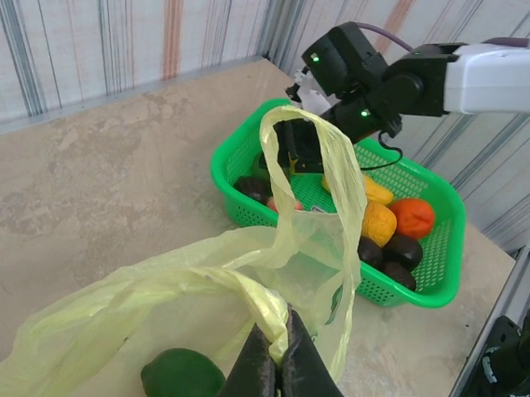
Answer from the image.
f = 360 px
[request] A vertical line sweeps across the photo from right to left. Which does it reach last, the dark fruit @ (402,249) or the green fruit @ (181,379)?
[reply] the green fruit
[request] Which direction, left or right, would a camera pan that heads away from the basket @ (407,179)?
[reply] left
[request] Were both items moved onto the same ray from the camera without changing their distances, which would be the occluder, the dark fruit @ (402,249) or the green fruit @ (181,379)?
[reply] the green fruit
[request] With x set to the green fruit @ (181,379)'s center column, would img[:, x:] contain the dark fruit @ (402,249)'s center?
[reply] yes
